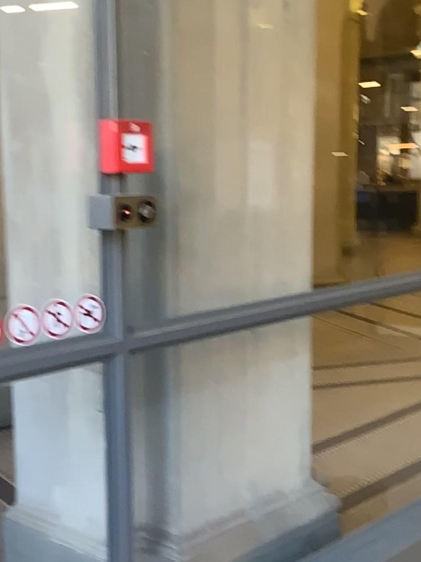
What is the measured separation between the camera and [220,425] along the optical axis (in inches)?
137

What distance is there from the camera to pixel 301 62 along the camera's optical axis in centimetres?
367

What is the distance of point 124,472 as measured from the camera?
8.46 feet

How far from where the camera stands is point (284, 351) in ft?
12.3

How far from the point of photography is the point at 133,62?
2.39 meters

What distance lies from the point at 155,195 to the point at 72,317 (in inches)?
33.2

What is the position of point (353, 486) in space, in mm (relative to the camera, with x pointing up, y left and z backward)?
(-996, -696, -4484)

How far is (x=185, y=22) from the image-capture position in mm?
3157

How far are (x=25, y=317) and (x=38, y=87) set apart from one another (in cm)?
120

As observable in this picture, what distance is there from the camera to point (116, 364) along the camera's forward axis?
8.07ft

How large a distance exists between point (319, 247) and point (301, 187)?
430mm

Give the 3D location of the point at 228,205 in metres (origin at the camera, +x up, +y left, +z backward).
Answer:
(0.28, -0.07, -3.40)

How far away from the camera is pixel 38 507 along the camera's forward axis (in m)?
3.53

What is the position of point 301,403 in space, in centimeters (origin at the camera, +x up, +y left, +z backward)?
(-51, -38, -386)

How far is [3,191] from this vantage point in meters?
3.33
